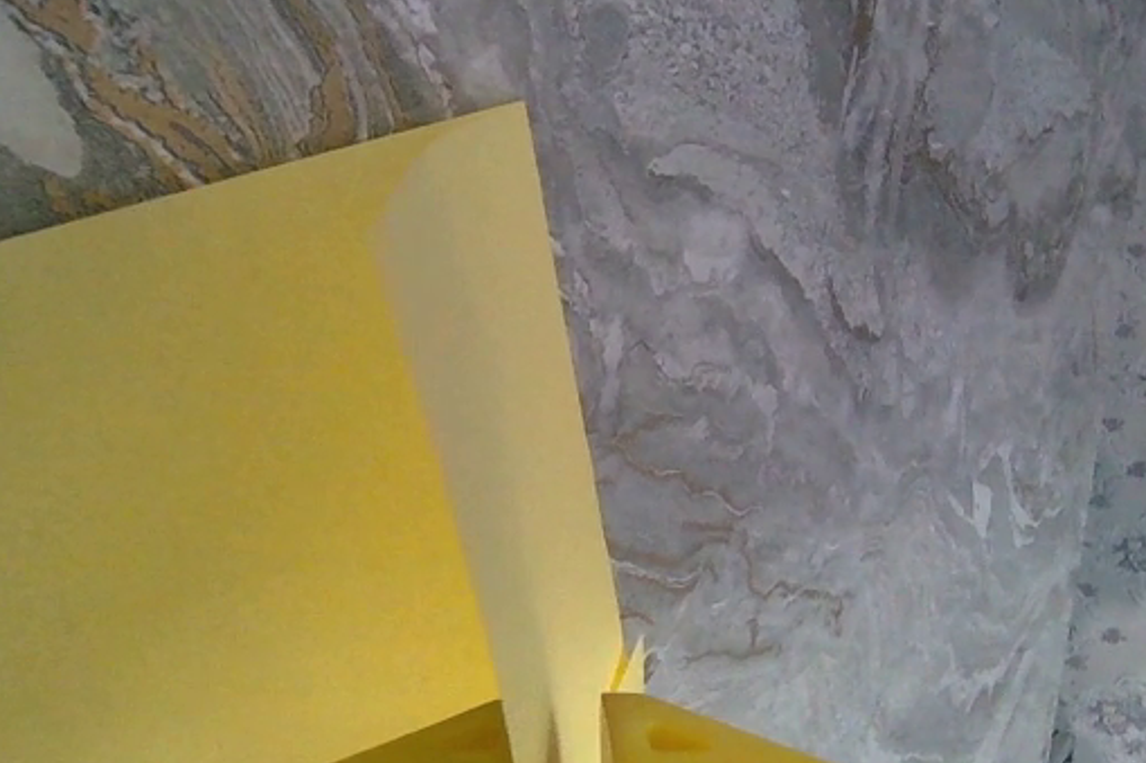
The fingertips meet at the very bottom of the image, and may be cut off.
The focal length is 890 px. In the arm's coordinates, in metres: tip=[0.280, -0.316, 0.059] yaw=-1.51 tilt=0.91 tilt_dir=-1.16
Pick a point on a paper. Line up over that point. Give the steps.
Paper: pixel (165, 534)
Spot straight below the gripper: (342, 640)
Error right in the picture: about -0.022 m
Error up in the picture: about 0.020 m
Picture right, in the arm's axes = (cos(yaw), sin(yaw)) = (cos(-1.51), sin(-1.51)) = (0.061, -0.998)
Picture up, in the arm's axes = (-sin(yaw), cos(yaw)) = (0.998, 0.061)
Move = error right * picture right + error up * picture up = -0.022 * (0.061, -0.998) + 0.020 * (0.998, 0.061) = (0.019, 0.023) m
New position = tip + move = (0.280, -0.316) + (0.019, 0.023) = (0.299, -0.293) m
Distance to move = sqrt(0.019^2 + 0.023^2) = 0.030 m
Already lined up (within 0.02 m)? 0.030 >= 0.02, so no
